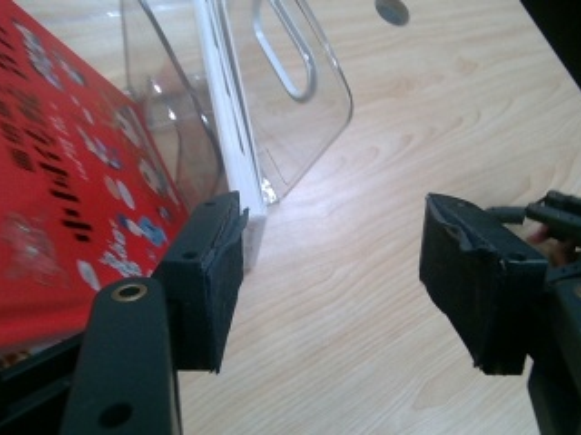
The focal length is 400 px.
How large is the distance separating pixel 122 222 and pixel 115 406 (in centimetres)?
16.3

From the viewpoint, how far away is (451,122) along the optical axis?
455mm

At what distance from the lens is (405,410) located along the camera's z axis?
1.063ft

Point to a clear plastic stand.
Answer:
(291,82)

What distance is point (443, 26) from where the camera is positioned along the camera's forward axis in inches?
20.10

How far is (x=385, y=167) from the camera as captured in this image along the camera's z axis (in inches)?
15.83

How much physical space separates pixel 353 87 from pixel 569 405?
40.0cm

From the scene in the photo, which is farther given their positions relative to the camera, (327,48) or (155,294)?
(327,48)

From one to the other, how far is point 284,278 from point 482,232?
0.847 ft

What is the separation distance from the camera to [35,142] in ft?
0.535

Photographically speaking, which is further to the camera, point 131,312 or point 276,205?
point 276,205

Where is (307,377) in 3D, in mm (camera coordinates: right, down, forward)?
(14, 126, 308)

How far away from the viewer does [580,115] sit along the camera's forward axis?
0.541m

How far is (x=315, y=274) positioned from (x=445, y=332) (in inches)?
5.37

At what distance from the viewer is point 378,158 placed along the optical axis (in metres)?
0.403

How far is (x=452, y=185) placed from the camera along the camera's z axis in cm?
42.4

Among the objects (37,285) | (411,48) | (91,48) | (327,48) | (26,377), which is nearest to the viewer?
(26,377)

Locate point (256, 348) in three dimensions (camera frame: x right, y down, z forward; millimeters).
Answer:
(-26, 101, 304)
